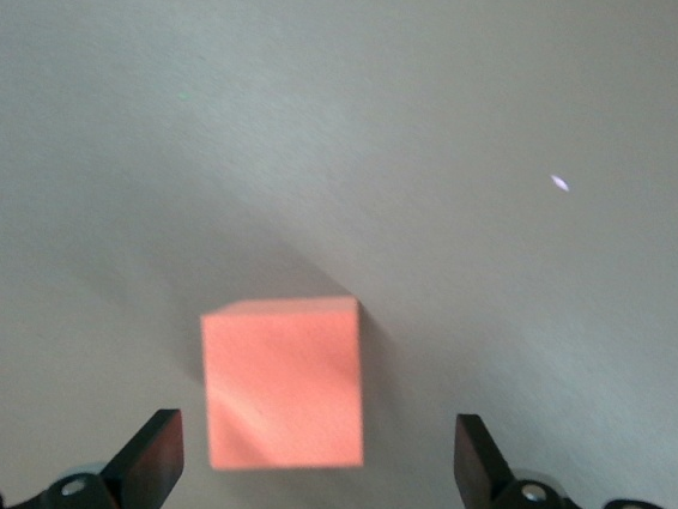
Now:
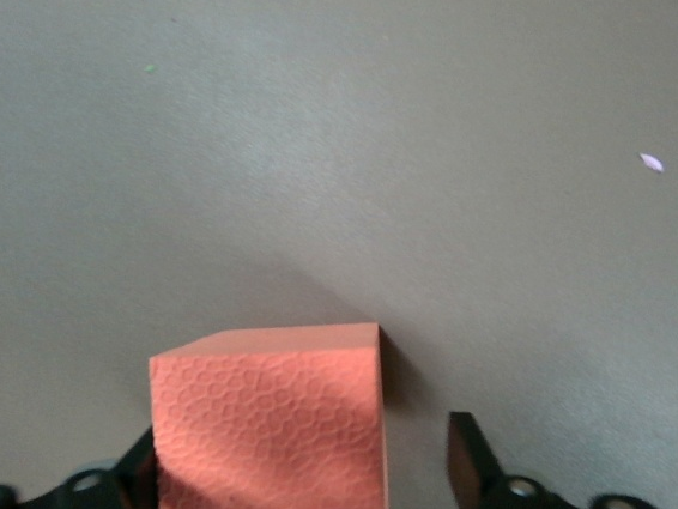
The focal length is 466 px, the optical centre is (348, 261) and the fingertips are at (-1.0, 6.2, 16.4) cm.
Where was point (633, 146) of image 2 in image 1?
[546, 170]
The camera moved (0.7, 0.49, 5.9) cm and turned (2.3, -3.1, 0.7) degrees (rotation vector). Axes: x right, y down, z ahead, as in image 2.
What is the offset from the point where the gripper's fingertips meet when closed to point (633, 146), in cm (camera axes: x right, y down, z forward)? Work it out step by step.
Match in image 1: (546, 170)
Lens distortion: small
Corrected for the turn = (546, 170) rotated by (-2.3, 3.1, -0.7) degrees = (574, 185)
Parallax in x = 574 - 633 = -59 px
Pixels from centre = 574 - 348 = 226 px
Depth = (focal length * move right - pixels from centre * move ahead) / parallax = (466 * 0.7 - 226 * 5.9) / (-59) = (326.2 - 1333.4) / (-59) = -1007.2 / (-59) = 17.1 cm
Right of the camera = (x - centre x) * depth / focal length = (633 - 348) * 17.1 / 466 = 10.5 cm
Down from the camera = (y - centre y) * depth / focal length = (146 - 261) * 17.1 / 466 = -4.2 cm
From the fingertips = (right, down, depth) - fingertips = (10.5, -4.2, 17.1) - (-1.0, 6.2, 16.4) = (11.5, -10.4, 0.7) cm
Between the fingers? no
